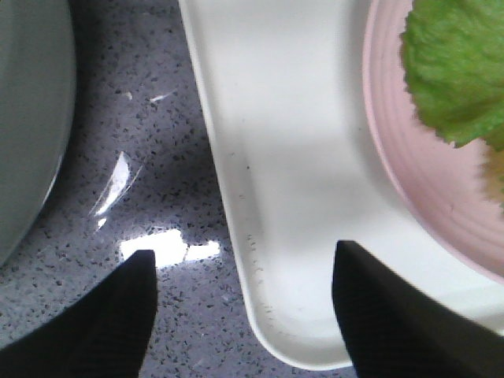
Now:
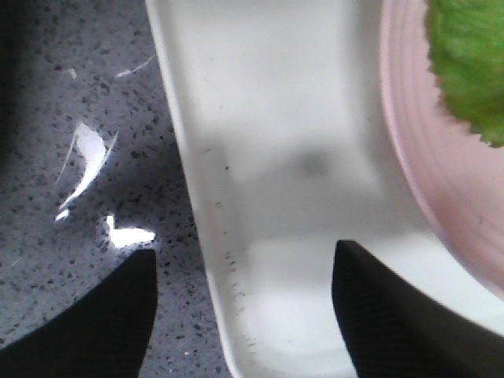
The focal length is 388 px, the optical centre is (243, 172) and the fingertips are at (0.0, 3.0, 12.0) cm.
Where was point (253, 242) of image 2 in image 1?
[269, 226]
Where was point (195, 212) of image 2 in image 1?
[224, 202]
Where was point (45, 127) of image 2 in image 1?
[107, 137]
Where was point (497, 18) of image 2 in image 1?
[456, 50]
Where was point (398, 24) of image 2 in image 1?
[379, 55]
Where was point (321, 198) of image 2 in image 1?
[323, 190]
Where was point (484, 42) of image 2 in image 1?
[447, 68]
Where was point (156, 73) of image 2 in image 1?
[193, 95]
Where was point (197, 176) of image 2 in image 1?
[225, 174]
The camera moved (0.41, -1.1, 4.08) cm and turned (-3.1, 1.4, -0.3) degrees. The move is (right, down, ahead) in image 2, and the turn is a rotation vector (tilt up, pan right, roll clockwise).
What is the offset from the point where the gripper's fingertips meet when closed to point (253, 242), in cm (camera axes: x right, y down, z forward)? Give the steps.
In image 1: (269, 226)
Lens distortion: small
With the camera's turn undone = (269, 226) rotated by (3.1, -1.4, 0.3) degrees = (259, 205)
Shift in y = 205 - 242 = -37 px
Pixels from centre = 205 - 172 = 33 px
Depth = (focal length * move down - pixels from centre * move ahead) / shift = (388 * (-1.1) - 33 * 4.08) / (-37) = (-426.8 - 134.64) / (-37) = -561.44 / (-37) = 15.2 cm
Right of the camera = (x - centre x) * depth / focal length = (253 - 243) * 15.2 / 388 = 0.4 cm
Down from the camera = (y - centre y) * depth / focal length = (242 - 172) * 15.2 / 388 = 2.7 cm
Offset = (right, down, depth) - fingertips = (0.4, 2.7, 15.2) - (0.0, 3.0, 12.0) = (0.4, -0.3, 3.2) cm
Between the fingers? no
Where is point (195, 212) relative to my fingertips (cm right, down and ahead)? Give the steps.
In image 1: (224, 202)
Lens distortion: small
With the camera's turn undone = (224, 202) rotated by (3.1, -1.4, 0.3) degrees = (214, 181)
Shift in y = 181 - 212 = -31 px
Pixels from centre = 181 - 172 = 9 px
Depth = (focal length * move down - pixels from centre * move ahead) / shift = (388 * (-1.1) - 9 * 4.08) / (-31) = (-426.8 - 36.72) / (-31) = -463.52 / (-31) = 15.0 cm
Right of the camera = (x - centre x) * depth / focal length = (195 - 243) * 15.0 / 388 = -1.9 cm
Down from the camera = (y - centre y) * depth / focal length = (212 - 172) * 15.0 / 388 = 1.5 cm
Offset = (right, down, depth) - fingertips = (-1.9, 1.5, 15.0) - (0.0, 3.0, 12.0) = (-1.9, -1.5, 3.0) cm
Between the fingers? no
